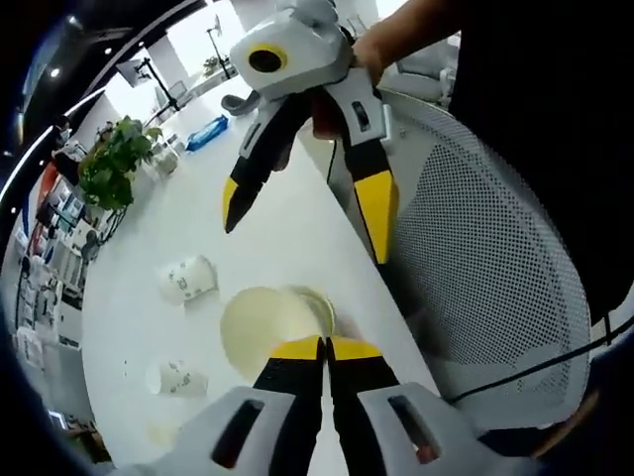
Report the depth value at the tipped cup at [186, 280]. approx. 26.0 cm
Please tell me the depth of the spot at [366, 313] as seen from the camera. approx. 23.7 cm
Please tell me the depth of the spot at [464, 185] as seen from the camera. approx. 17.5 cm
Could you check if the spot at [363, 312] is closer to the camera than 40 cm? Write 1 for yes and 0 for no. 1
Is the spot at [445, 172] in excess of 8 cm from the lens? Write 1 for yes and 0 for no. 1
